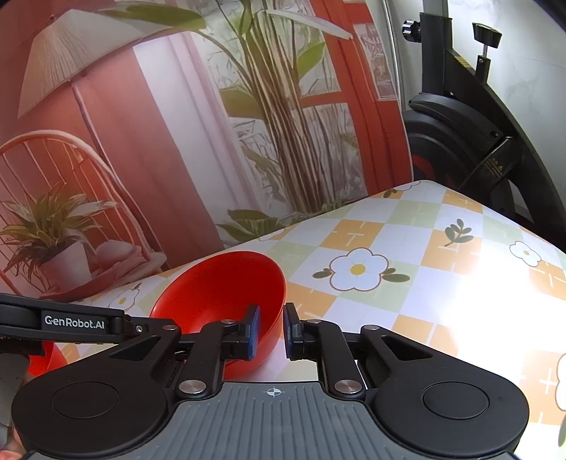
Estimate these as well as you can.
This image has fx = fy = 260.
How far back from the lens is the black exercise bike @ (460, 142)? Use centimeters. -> 38.7 centimeters
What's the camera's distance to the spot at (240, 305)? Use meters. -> 0.208 meters
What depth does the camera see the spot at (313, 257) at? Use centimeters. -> 27.4 centimeters
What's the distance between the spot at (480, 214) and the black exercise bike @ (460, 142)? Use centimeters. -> 26.5 centimeters
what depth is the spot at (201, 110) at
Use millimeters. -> 359 millimeters
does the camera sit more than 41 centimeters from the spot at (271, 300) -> Nope
